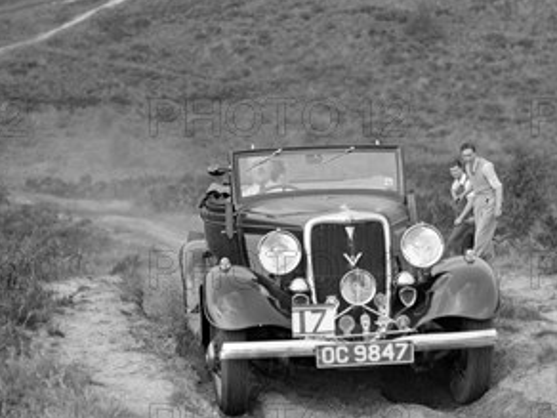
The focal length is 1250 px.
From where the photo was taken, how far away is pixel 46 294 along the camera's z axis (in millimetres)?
13515

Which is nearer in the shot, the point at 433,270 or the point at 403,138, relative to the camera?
the point at 433,270

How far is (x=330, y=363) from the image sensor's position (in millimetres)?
10090

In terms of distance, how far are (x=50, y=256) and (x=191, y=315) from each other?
519cm

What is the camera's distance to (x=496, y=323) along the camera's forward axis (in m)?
12.6

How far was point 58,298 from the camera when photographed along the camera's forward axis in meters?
13.8

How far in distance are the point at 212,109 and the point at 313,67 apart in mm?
6336

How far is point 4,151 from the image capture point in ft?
115

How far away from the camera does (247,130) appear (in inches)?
1460

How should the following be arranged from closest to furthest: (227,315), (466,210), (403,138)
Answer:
(227,315) → (466,210) → (403,138)

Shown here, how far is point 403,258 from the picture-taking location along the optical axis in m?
11.2

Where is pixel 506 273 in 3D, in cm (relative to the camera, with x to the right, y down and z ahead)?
(290, 82, 1575)

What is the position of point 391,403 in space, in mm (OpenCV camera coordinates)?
(984, 1686, 10785)

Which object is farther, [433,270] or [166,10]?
[166,10]

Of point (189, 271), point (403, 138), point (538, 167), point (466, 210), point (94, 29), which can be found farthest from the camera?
point (94, 29)

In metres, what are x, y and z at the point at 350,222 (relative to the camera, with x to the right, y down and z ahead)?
(0.63, 0.12, 10.94)

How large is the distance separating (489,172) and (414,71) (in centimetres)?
2943

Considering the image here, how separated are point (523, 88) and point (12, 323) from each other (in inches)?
1278

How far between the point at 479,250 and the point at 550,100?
2751cm

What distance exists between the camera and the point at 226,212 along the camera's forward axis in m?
12.4

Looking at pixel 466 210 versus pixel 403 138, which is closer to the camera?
pixel 466 210

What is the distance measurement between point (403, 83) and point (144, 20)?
44.4 feet

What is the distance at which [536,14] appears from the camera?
49.1m
